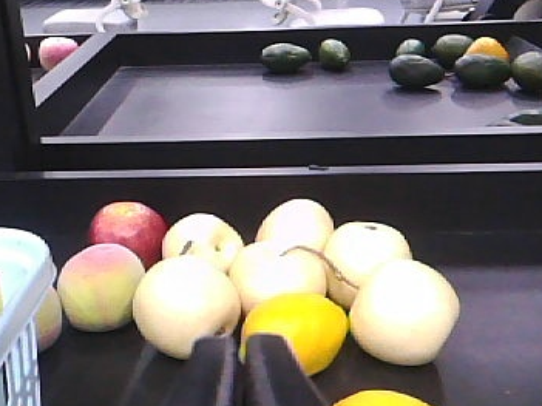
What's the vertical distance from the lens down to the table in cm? 36.2
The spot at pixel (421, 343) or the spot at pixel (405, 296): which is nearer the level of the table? spot at pixel (421, 343)
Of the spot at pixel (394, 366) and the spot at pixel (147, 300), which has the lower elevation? spot at pixel (394, 366)
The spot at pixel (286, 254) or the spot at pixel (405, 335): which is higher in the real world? spot at pixel (286, 254)
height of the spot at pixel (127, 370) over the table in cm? 0.0
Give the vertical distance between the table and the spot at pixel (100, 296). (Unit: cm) 4.2
